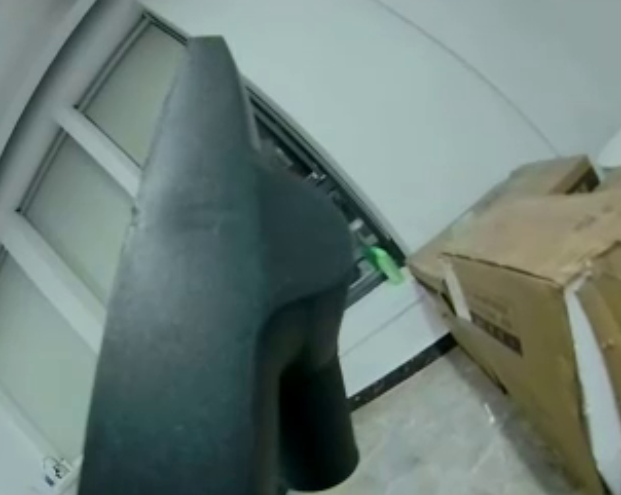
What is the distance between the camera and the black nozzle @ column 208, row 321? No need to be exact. Depth: 6 centimetres.
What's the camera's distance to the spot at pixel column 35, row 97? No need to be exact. About 152 centimetres from the camera.
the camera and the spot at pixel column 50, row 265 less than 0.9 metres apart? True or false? False.
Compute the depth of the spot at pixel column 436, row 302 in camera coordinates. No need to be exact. Approximately 126 centimetres.
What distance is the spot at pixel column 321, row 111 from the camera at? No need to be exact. The camera is 153 centimetres from the spot at pixel column 321, row 111.
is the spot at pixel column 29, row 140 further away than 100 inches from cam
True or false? False.
